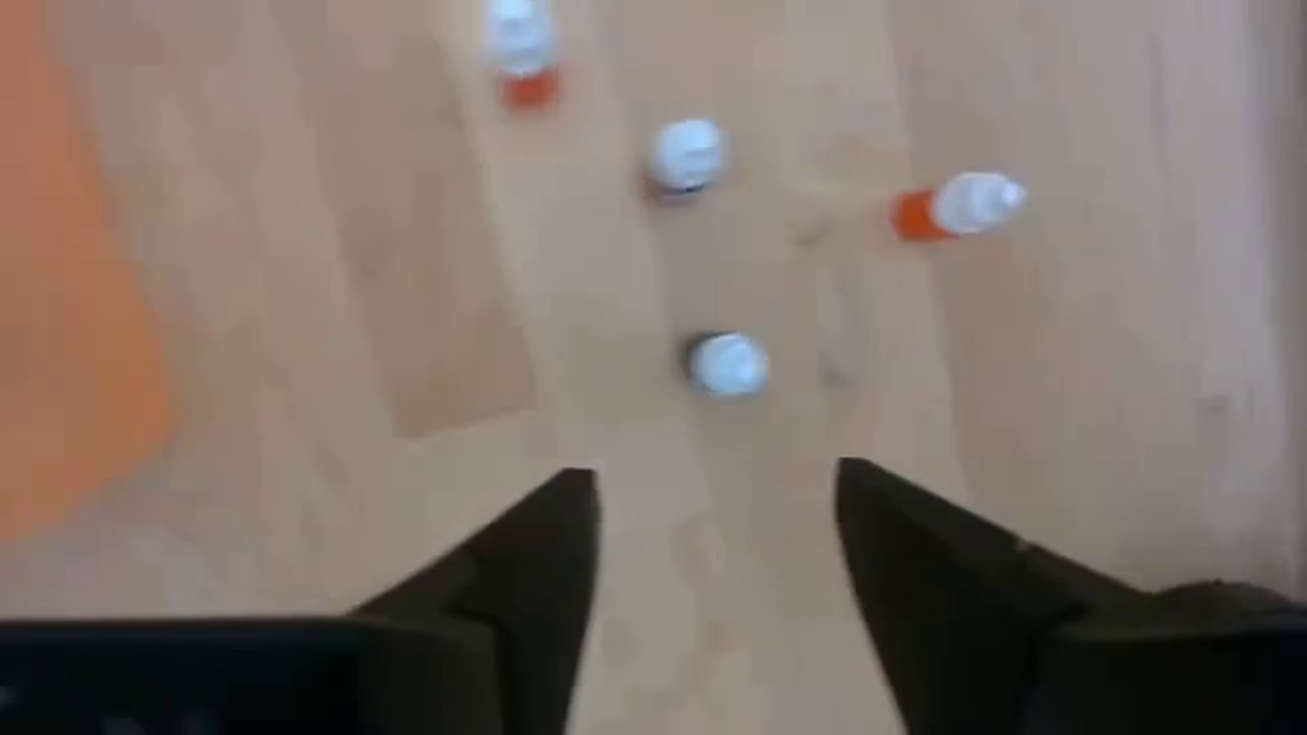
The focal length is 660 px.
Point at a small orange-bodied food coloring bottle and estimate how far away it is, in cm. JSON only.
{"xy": [960, 211], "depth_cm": 18.7}
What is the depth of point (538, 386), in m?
0.207
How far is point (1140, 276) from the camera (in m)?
0.230
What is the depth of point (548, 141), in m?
0.201
